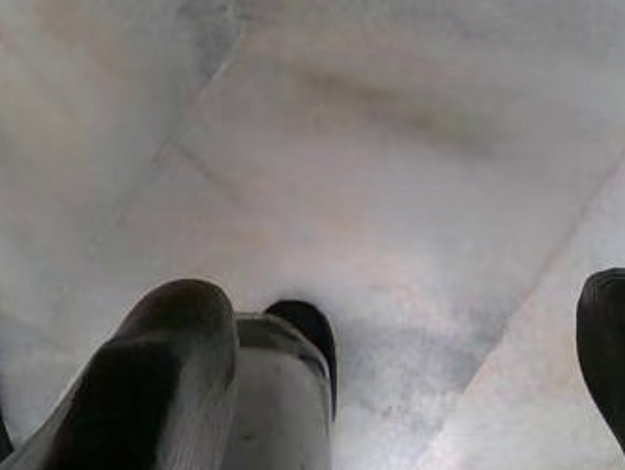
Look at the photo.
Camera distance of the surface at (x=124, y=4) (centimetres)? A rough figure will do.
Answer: About 67 centimetres from the camera.
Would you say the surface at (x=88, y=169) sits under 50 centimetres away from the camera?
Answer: no
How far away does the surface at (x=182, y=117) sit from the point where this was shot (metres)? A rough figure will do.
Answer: Roughly 0.65 metres from the viewpoint.
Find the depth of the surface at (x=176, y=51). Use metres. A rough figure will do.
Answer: Roughly 0.66 metres.
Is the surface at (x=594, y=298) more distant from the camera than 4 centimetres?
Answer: yes
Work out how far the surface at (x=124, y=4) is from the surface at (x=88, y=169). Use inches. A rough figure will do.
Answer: Best guess: 6 inches.
